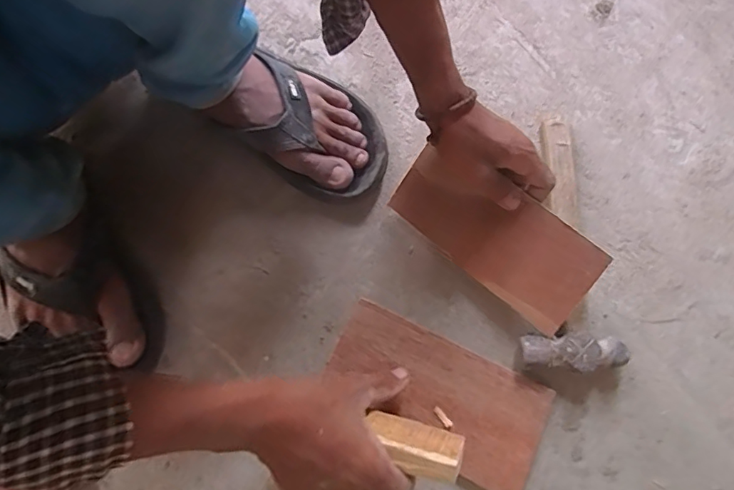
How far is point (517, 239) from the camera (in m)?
0.46
